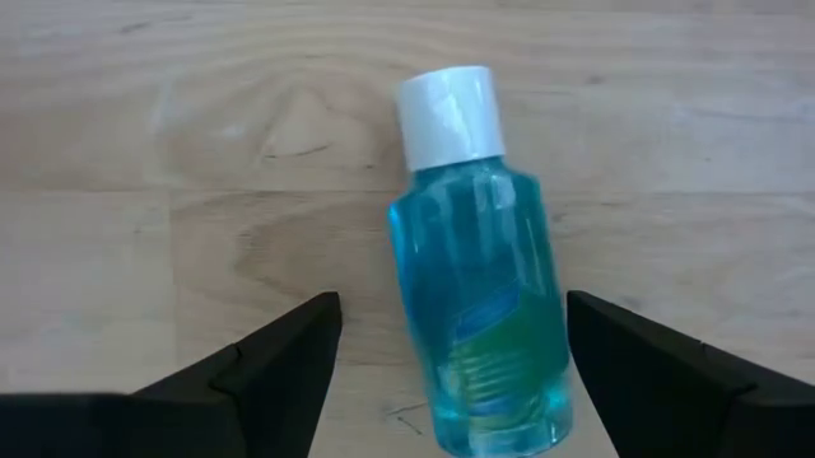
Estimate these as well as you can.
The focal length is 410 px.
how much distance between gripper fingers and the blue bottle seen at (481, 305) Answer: approximately 20 millimetres
